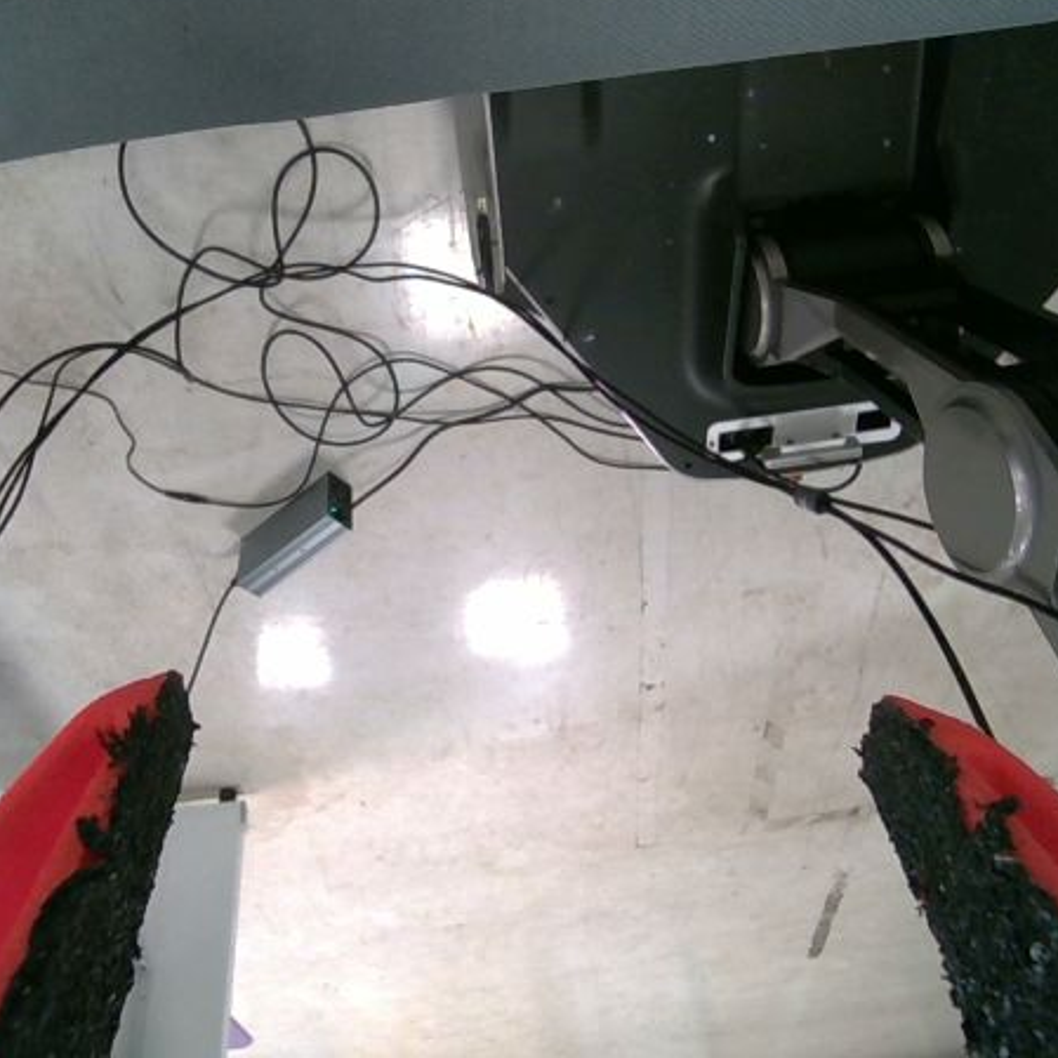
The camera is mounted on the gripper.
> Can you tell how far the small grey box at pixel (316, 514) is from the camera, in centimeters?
136.7 centimeters.
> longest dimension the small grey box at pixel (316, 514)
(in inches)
9.1 inches.
